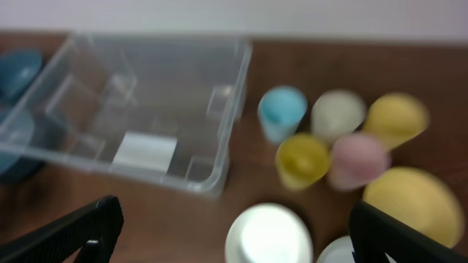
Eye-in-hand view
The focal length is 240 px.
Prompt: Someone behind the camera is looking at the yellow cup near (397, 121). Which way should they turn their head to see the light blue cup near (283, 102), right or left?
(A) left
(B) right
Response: A

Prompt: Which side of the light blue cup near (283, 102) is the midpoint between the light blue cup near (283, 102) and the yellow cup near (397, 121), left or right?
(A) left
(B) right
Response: B

